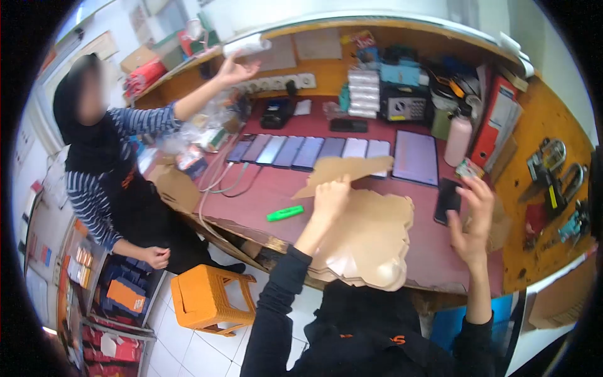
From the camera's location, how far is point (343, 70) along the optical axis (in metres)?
0.75

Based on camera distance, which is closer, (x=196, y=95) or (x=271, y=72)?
(x=196, y=95)

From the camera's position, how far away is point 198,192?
67.8cm

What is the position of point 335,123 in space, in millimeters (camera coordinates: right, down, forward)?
(110, -285, 743)

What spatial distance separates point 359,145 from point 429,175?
0.843 feet

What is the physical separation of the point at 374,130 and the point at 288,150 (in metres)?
0.34

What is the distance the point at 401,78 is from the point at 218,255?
153.8cm

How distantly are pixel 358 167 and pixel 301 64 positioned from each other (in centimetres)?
63.1

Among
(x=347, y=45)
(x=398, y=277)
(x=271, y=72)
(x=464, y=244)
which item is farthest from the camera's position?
(x=271, y=72)

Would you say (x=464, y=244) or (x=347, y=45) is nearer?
(x=464, y=244)

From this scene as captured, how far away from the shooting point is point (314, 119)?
789 mm

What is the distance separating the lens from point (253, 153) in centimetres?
72.3

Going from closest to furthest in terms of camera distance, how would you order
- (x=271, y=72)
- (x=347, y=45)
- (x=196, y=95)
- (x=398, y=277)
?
(x=398, y=277) < (x=196, y=95) < (x=347, y=45) < (x=271, y=72)

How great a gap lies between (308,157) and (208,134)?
501mm

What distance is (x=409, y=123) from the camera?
26.17 inches

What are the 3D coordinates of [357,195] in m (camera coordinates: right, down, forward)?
(0.126, 0.002, 0.488)

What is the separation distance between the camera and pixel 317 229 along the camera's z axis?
1.247ft

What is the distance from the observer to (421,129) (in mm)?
638

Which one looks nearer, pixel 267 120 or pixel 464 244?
pixel 464 244

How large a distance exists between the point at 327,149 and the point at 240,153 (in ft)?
1.17

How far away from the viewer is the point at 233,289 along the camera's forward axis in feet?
3.69

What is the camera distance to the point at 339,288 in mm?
495

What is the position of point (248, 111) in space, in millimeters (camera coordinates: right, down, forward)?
(-332, -452, 950)
